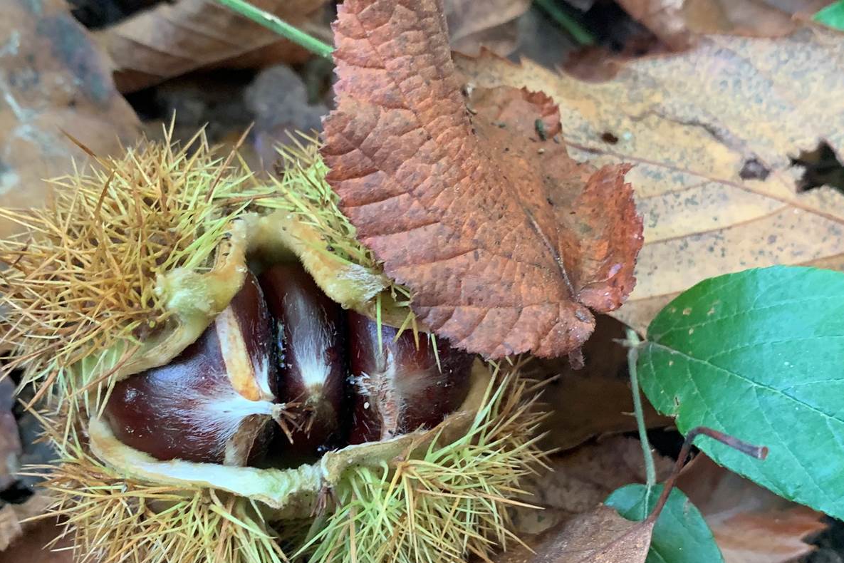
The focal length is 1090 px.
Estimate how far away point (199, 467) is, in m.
0.15
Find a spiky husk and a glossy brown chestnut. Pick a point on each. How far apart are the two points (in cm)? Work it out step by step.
Spiky husk: pixel (339, 548), depth ~ 15.9 cm
Glossy brown chestnut: pixel (206, 392), depth ~ 15.1 cm
Gap in the image plane ~ 2.9 cm
Depth gap = 15.9 - 15.1 = 0.8 cm
Straight-line distance = sqrt(gap in the image plane**2 + depth gap**2) = sqrt(2.9**2 + 0.8**2) = 3.0 cm
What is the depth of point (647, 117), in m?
0.20
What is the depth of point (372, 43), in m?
0.14
